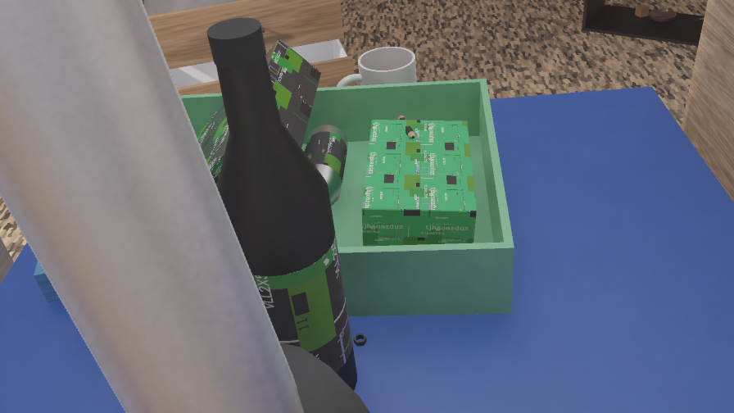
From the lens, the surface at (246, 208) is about 41.3cm away.
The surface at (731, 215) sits 67.0cm from the camera.
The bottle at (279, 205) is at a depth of 41.3cm.
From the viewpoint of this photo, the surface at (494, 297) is 58.4cm away.
